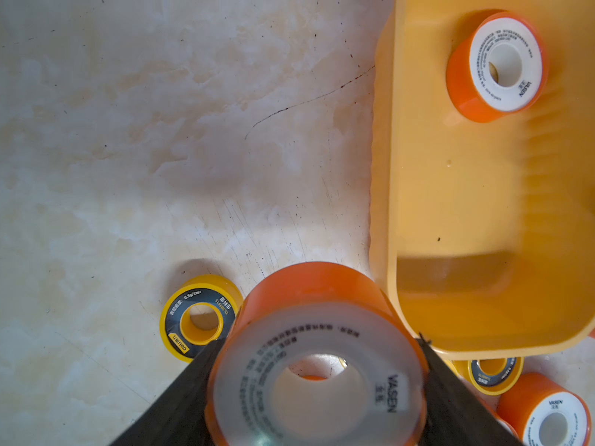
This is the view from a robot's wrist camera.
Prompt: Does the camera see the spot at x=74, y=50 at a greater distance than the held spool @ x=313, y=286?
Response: yep

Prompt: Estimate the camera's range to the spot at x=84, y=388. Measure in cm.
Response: It's 19.4 cm away.

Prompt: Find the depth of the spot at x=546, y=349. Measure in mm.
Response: 153 mm.

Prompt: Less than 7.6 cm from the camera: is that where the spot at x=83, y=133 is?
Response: nope

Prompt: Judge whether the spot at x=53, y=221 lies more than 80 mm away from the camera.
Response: yep

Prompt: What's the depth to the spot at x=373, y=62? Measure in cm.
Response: Close to 19.1 cm.

